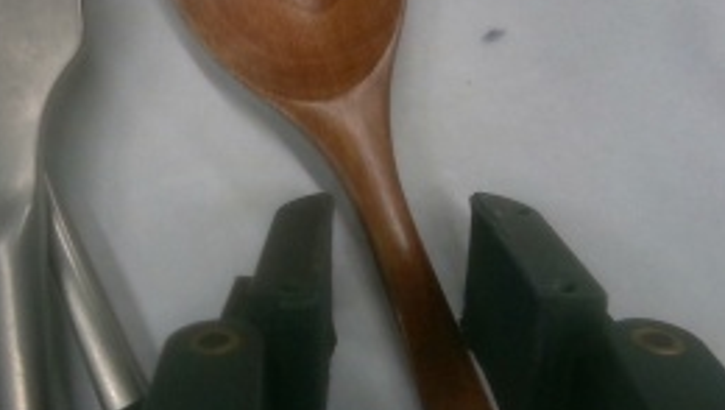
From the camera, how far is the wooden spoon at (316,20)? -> 10.1 cm
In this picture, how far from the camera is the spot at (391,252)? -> 10.5 cm
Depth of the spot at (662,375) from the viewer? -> 6.2 cm
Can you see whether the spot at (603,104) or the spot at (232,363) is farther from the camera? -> the spot at (603,104)
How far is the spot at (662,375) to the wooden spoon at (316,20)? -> 7.3 cm
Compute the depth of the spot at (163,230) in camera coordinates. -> 11.3 cm
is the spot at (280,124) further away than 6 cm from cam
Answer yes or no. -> yes
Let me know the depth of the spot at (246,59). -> 10.1 cm
